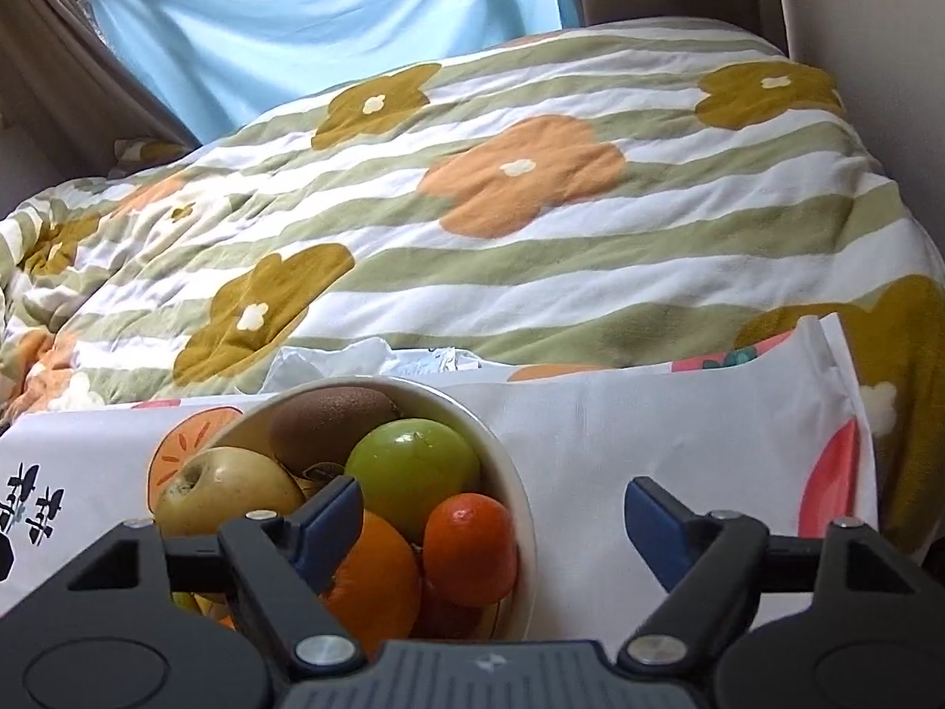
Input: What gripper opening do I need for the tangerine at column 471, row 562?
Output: Just about 1.2 inches.
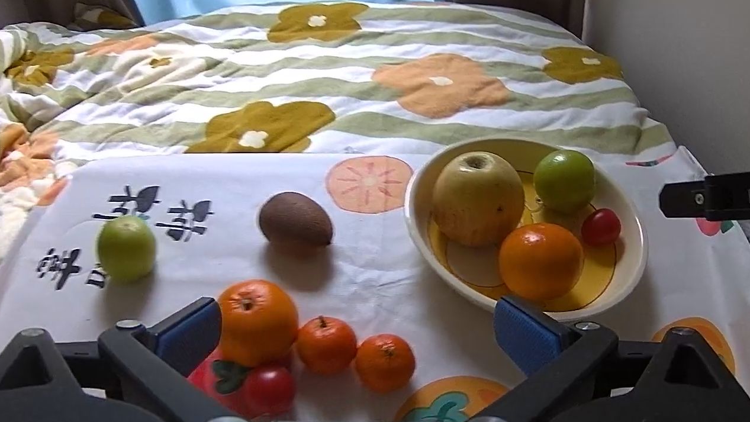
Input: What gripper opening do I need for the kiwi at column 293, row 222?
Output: Just about 2.2 inches.
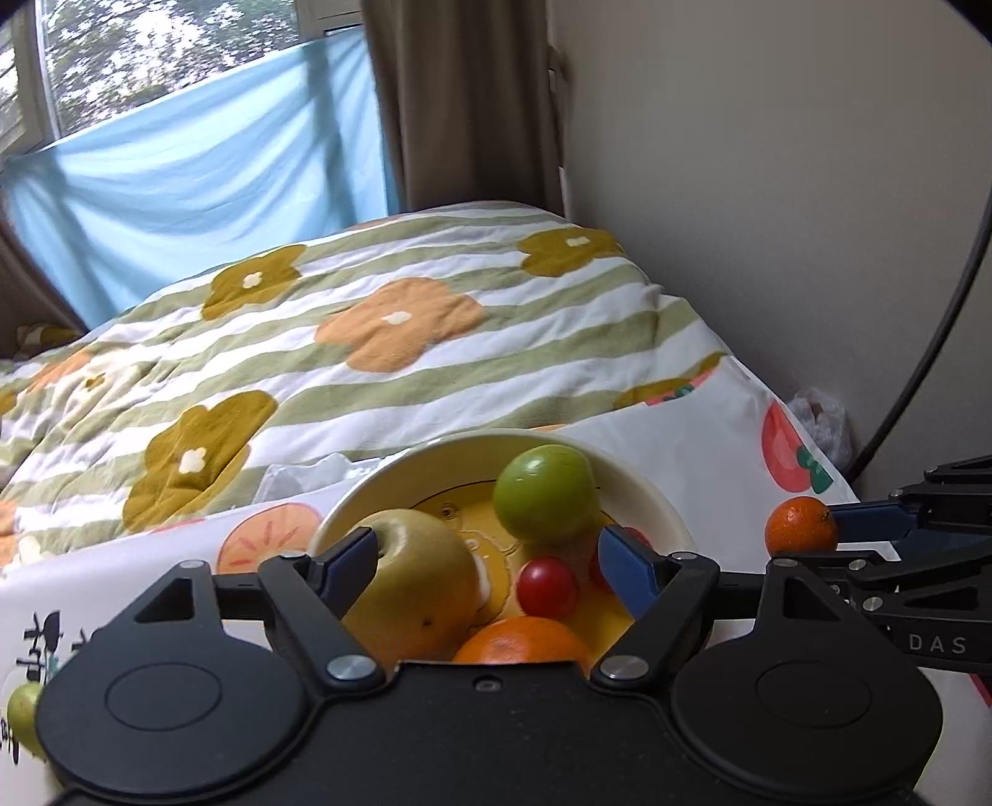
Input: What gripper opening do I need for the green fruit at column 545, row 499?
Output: Just about 2.1 inches.
